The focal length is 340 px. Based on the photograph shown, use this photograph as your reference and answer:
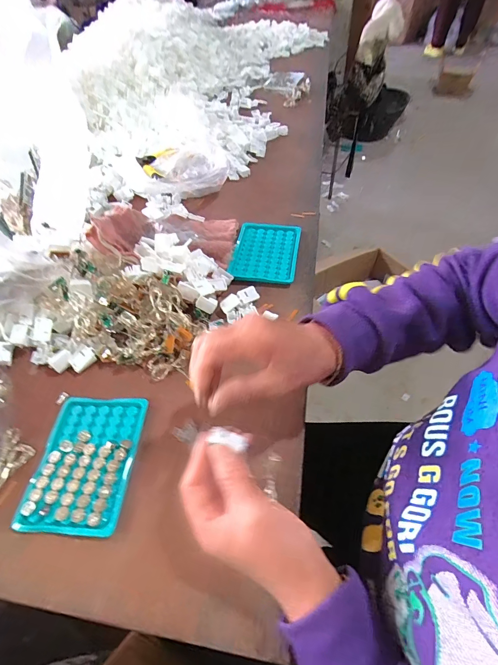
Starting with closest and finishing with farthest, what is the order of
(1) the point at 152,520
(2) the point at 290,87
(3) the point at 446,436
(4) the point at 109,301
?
(3) the point at 446,436
(1) the point at 152,520
(4) the point at 109,301
(2) the point at 290,87

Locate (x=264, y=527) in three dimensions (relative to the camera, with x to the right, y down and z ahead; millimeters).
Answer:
(11, 135, 236)

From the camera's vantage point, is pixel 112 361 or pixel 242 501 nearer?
pixel 242 501

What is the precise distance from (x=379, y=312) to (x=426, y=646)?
0.226m

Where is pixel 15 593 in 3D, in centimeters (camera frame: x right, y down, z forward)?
(-19.3, 21.5, 28.1)

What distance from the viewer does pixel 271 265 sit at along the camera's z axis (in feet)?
1.654

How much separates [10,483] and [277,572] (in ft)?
0.898

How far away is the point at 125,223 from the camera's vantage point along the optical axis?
47.5 centimetres

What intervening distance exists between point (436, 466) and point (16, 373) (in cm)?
46.3

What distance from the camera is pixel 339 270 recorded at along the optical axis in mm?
1297

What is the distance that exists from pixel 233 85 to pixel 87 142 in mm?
470

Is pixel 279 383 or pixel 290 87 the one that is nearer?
pixel 279 383

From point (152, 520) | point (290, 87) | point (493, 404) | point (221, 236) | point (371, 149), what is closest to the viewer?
point (493, 404)

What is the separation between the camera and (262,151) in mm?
729

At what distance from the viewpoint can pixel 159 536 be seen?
29.6cm

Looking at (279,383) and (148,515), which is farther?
(148,515)

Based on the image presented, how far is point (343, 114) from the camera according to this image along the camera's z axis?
1510mm

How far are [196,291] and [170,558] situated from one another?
0.285 metres

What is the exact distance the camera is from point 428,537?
0.221 meters

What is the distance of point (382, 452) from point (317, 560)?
0.361 meters

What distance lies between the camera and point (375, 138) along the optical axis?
2251 mm

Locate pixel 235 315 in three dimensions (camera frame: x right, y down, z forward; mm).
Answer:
(-18, -22, 444)

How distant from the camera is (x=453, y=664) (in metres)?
0.180
